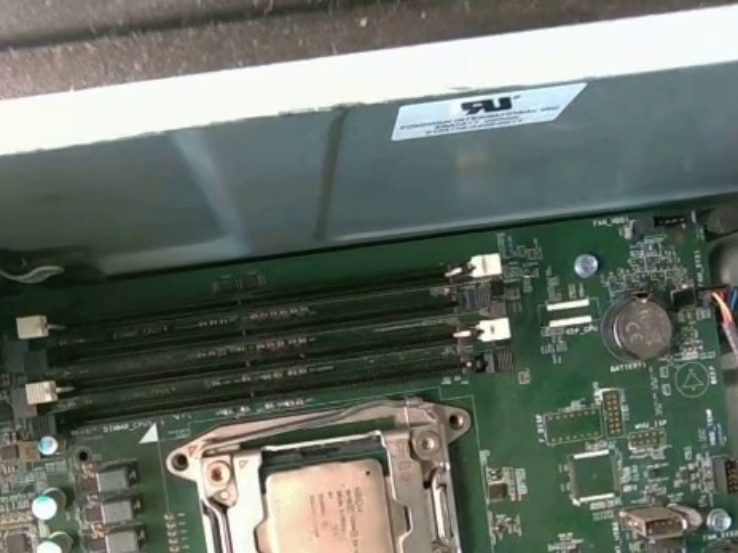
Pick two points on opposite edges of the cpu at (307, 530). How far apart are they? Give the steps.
True size ≈ 4.3 cm
Edge pixels: (259, 538), (390, 518)
Size in the image = √((390 − 259)² + (538 − 518)²) = 133 px
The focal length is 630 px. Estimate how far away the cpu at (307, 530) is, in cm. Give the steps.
Depth = focal length × true size ÷ size in the image = 630 × 4.3 ÷ 133 = 20.4 cm
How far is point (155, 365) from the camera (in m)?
0.211
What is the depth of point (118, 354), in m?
0.208
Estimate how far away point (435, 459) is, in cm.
21.0
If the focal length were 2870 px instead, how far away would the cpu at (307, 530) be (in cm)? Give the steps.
Depth = focal length × true size ÷ size in the image = 2870 × 4.3 ÷ 133 = 92.8 cm
